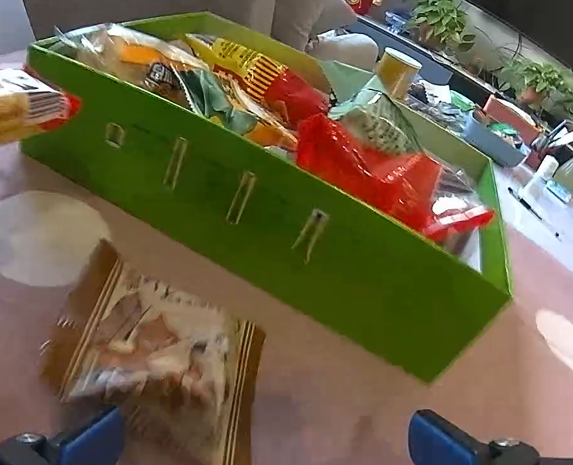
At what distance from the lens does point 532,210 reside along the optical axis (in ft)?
2.767

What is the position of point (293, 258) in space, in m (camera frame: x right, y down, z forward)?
(0.003, 0.012, 0.213)

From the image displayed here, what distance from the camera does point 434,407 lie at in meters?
0.211

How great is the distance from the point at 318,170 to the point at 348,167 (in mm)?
12

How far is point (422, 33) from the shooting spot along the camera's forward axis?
2.124 m

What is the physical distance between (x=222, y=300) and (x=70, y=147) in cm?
11.6

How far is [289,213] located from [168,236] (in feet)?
0.226

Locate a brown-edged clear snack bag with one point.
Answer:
(160, 360)

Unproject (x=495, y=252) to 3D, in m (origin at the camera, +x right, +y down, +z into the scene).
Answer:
(0.112, 0.008, 0.234)

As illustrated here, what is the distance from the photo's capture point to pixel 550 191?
1052mm

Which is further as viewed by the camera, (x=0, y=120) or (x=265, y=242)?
(x=265, y=242)

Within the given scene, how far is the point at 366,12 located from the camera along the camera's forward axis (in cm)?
221.2

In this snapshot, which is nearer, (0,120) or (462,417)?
(0,120)

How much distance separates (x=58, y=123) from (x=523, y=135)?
4.080 ft

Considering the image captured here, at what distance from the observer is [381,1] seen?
2084 millimetres

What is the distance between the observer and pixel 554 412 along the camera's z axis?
0.243 m

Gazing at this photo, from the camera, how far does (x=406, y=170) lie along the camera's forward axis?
22.0 centimetres

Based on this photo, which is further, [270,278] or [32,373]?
[270,278]
